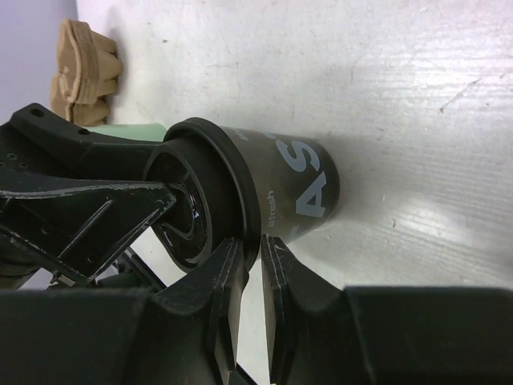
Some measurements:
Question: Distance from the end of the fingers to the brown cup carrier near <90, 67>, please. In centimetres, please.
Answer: 42.1cm

